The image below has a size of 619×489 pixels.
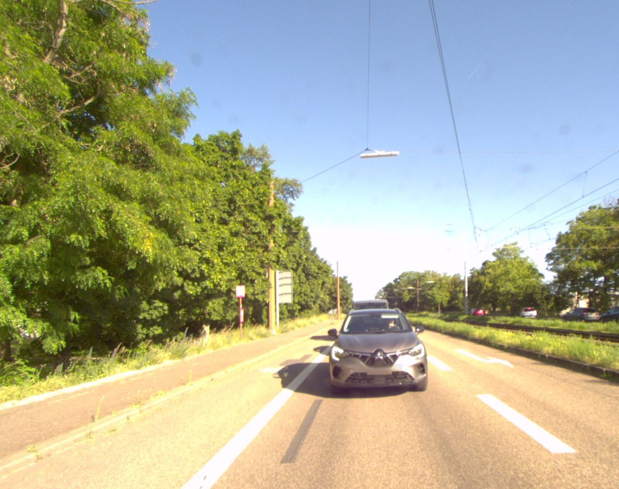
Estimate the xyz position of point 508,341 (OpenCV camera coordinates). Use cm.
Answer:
(748, 355, 1356)

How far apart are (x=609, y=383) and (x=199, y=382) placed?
9.12 meters

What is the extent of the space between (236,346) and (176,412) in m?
12.8

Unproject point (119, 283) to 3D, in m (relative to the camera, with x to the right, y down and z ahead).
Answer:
(-5.22, 1.18, 11.99)

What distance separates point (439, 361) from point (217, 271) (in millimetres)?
8623

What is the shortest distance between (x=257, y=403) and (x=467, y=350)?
9.82 metres

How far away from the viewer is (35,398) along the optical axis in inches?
329

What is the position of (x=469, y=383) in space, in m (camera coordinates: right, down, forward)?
(3.57, 3.03, 8.02)

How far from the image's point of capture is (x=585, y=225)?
133ft

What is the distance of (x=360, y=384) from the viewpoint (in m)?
6.63

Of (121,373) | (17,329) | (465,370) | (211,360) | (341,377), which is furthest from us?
(211,360)

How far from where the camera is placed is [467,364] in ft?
34.9

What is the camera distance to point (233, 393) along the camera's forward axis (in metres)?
8.34

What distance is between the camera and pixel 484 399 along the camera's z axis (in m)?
6.41

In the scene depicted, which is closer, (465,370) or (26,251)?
(26,251)

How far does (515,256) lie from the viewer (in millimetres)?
67759

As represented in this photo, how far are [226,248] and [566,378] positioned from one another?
1219 centimetres

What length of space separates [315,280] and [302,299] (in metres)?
3.97

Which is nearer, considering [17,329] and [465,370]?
[17,329]

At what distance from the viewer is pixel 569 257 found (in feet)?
140

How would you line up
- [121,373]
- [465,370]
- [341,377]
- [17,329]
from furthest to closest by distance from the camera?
1. [121,373]
2. [465,370]
3. [17,329]
4. [341,377]

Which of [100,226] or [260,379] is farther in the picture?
[260,379]

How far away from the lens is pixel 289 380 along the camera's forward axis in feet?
31.1
